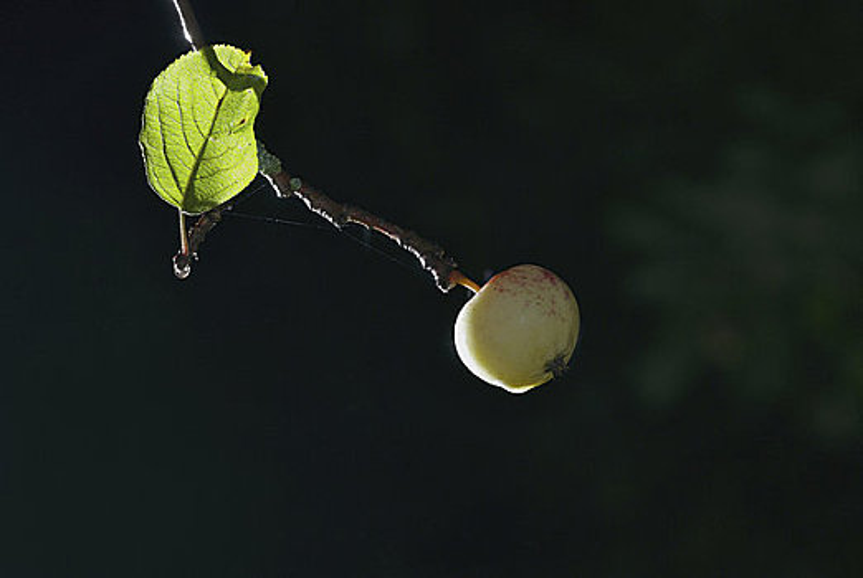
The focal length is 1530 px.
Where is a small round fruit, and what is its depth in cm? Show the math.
Pixel: (518, 329)
Endpoints: (475, 374), (562, 281)
Span in pixels = √((562 - 475)² + (374 - 281)²) = 127 px
Real span ≈ 4.0 cm
Depth = focal length · real span / span in pixels = 1530 · 4.0 / 127 = 48.2 cm
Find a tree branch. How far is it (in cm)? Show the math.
Pixel: (377, 225)
Endpoints: (258, 144), (478, 286)
Span in pixels = √((478 - 258)² + (286 - 144)²) = 262 px
Real span ≈ 7.5 cm
Depth = focal length · real span / span in pixels = 1530 · 7.5 / 262 = 43.8 cm
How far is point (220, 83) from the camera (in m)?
0.410
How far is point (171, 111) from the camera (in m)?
0.408
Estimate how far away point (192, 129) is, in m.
0.413
